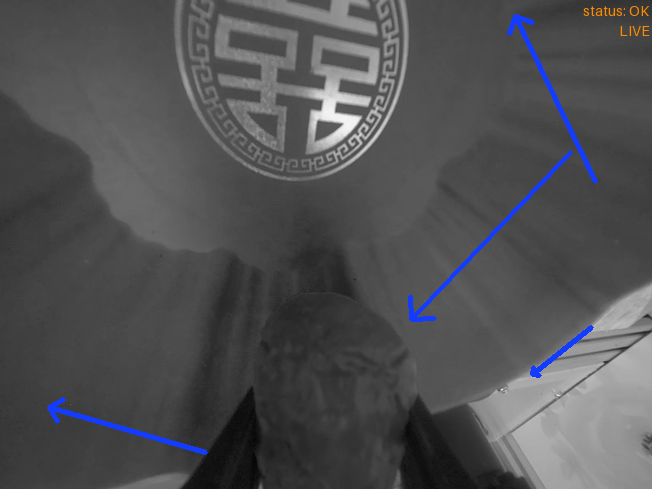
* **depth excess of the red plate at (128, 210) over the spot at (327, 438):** 2.1 cm.
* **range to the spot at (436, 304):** 12.3 cm.
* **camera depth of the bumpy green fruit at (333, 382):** 6.9 cm.
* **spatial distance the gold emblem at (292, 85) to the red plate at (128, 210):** 6.2 cm.
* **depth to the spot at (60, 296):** 8.5 cm.
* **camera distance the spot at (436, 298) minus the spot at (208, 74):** 5.3 cm.
